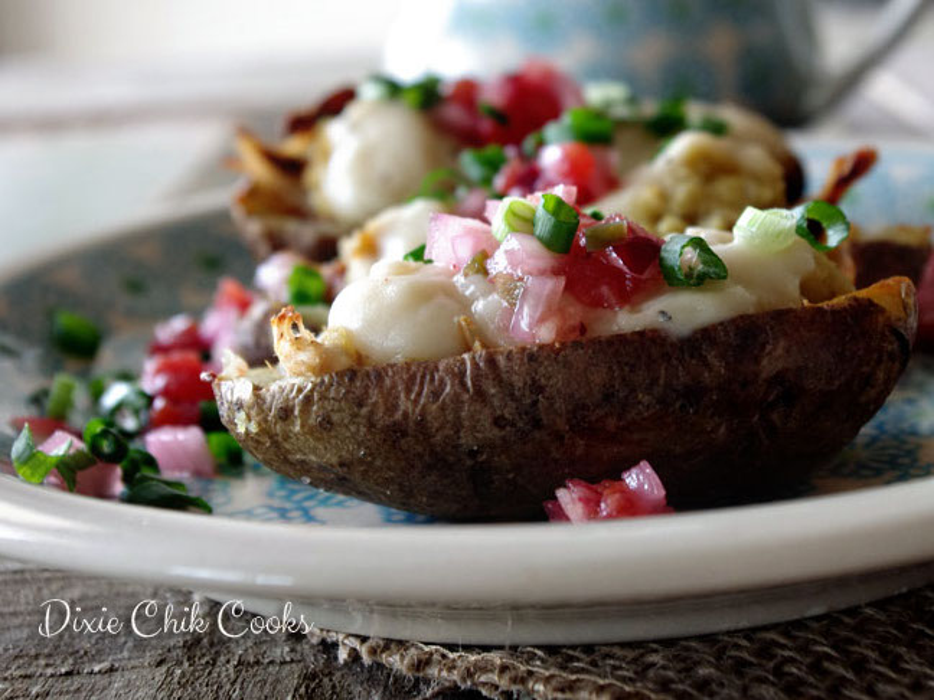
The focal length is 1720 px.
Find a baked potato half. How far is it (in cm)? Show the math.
Location: (590, 411)
Endpoints: (244, 445), (901, 370)
Size in the image = sqrt((901 - 244)^2 + (445 - 370)^2) = 661 px
True size ≈ 9.0 cm
Distance from the camera = focal length * true size / size in the image = 1720 * 9.0 / 661 = 23.4 cm
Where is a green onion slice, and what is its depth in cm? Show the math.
Location: (48, 463)
Endpoints: (10, 452), (95, 463)
Size in the image = sqrt((95 - 10)^2 + (463 - 452)^2) = 86 px
True size ≈ 1.3 cm
Distance from the camera = focal length * true size / size in the image = 1720 * 1.3 / 86 = 26.0 cm
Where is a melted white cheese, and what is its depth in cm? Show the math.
Location: (446, 298)
Endpoints: (329, 320), (835, 268)
Size in the image = sqrt((835 - 329)^2 + (320 - 268)^2) = 509 px
True size ≈ 7.0 cm
Distance from the camera = focal length * true size / size in the image = 1720 * 7.0 / 509 = 23.7 cm
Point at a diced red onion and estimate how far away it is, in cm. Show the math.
Location: (88, 477)
Endpoints: (42, 442), (118, 494)
Size in the image = sqrt((118 - 42)^2 + (494 - 442)^2) = 92 px
True size ≈ 1.4 cm
Distance from the camera = focal length * true size / size in the image = 1720 * 1.4 / 92 = 26.2 cm
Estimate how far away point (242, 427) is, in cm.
24.3
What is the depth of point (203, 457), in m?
0.277
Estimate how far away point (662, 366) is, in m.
0.231
